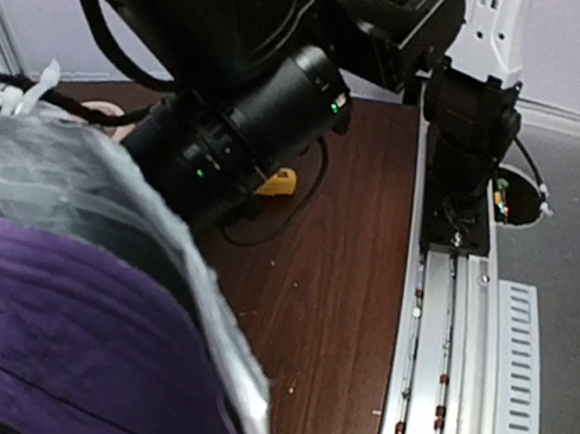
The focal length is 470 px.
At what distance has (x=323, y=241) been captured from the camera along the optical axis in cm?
44.5

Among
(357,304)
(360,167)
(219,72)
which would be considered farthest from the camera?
(360,167)

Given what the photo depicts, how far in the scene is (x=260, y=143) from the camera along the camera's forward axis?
0.587 feet

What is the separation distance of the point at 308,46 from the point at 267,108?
3.0 centimetres

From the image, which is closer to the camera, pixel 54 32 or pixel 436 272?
pixel 436 272

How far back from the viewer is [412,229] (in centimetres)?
45.4

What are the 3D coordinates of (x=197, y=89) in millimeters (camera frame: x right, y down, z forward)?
(-32, -46, 162)

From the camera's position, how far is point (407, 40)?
0.175 meters

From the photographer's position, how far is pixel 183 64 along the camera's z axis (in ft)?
0.483

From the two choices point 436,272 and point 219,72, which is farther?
point 436,272

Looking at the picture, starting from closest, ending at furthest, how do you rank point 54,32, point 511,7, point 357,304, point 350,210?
point 511,7
point 357,304
point 350,210
point 54,32

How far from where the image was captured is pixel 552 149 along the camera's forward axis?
545 millimetres

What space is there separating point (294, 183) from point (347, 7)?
318mm

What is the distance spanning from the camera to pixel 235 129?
0.175 meters

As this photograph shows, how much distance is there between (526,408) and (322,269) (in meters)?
0.217

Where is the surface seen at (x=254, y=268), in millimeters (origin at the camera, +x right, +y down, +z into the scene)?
(-32, 47, 426)

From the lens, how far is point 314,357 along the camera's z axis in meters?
0.363

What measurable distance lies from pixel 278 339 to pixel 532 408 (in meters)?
0.220

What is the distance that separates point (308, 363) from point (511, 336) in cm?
17.9

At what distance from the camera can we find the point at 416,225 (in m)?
0.459

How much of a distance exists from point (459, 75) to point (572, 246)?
0.222 meters

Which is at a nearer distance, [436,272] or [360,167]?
[436,272]

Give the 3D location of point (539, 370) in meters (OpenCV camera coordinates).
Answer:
(0.213, 0.123, 0.342)
